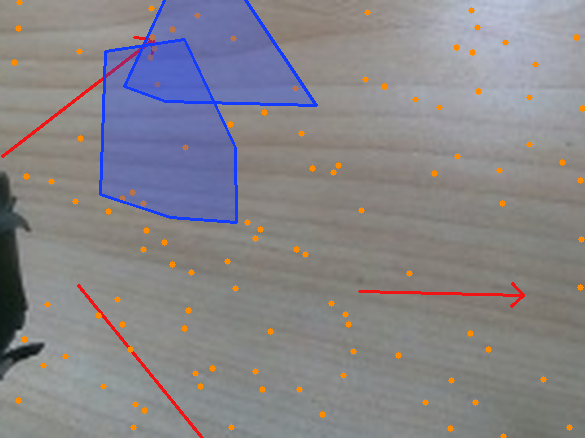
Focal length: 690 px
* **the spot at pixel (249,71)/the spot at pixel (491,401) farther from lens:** spot at pixel (249,71)
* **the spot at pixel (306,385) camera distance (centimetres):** 12.0
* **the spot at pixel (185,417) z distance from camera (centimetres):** 11.7
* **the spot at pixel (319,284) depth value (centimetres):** 13.2
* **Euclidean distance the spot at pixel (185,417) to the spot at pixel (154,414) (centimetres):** 0.5
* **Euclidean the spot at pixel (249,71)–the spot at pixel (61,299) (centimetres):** 7.2
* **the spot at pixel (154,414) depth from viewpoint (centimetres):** 11.8
